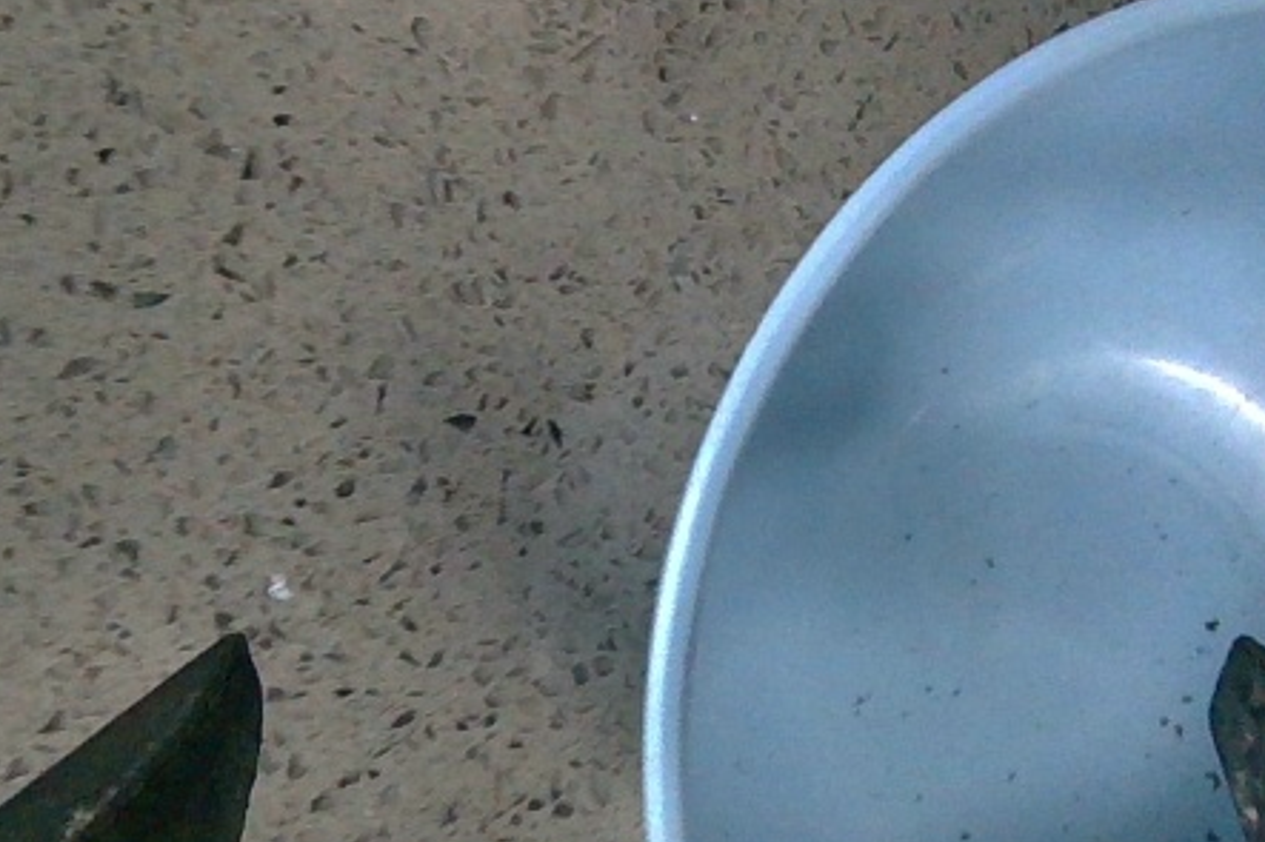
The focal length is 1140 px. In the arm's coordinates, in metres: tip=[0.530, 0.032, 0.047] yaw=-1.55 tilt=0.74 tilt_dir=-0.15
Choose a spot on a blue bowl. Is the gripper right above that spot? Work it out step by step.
Blue bowl: pixel (1149, 372)
Where the gripper would land: (635, 675)
Offset right in the image ≈ 0.065 m
Offset up in the image ≈ 0.040 m
Image right, in the arm's axes = (cos(yaw), sin(yaw)) = (cos(-1.55), sin(-1.55)) = (0.021, -1.000)
Image up, in the arm's axes = (-sin(yaw), cos(yaw)) = (1.000, 0.021)
Move = offset right * image right + offset up * image up = 0.065 * (0.021, -1.000) + 0.040 * (1.000, 0.021) = (0.041, -0.064) m
Target = tip + move = (0.530, 0.032) + (0.041, -0.064) = (0.571, -0.032) m
Length of the move = sqrt(0.041^2 + (-0.064)^2) = 0.076 m
Lined up (within 0.02 m)? 0.076 >= 0.02, so no
